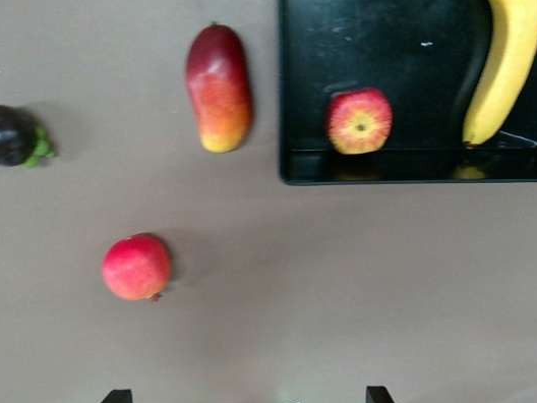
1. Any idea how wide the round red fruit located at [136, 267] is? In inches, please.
3.2
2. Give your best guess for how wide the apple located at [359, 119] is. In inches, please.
2.5
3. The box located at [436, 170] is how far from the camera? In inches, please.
15.8
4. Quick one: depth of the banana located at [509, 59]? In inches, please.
15.1
